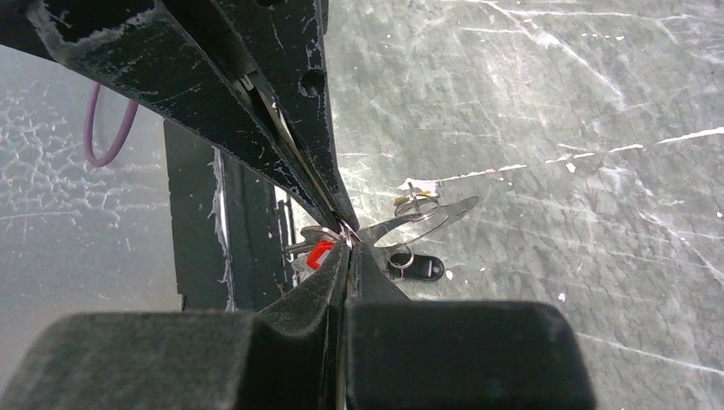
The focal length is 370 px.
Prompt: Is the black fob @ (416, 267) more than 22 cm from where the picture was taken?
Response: yes

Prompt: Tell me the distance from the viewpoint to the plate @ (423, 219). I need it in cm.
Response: Maybe 33 cm.

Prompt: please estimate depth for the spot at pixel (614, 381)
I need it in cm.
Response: Close to 30 cm.

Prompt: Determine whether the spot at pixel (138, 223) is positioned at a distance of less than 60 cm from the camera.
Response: yes

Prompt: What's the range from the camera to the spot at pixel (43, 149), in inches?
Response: Around 15 in.

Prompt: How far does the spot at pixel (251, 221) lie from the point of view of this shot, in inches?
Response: It's 14 in away.

